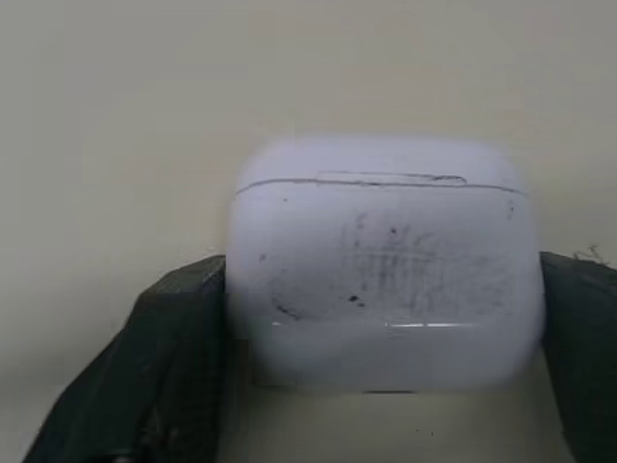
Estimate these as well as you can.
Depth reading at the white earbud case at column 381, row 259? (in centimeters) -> 8.6
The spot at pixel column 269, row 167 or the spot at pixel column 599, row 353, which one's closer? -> spot at pixel column 599, row 353
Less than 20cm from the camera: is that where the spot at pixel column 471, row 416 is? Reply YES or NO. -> YES
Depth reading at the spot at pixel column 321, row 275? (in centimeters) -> 8.6
